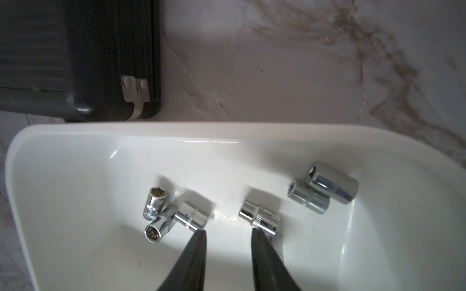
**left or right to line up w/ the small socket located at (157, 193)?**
Relative to my fingers, the small socket located at (157, 193) is on my left.

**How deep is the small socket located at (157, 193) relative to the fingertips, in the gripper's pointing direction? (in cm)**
The fingertips would draw level with the small socket located at (157, 193) after a forward move of 4.8 centimetres.

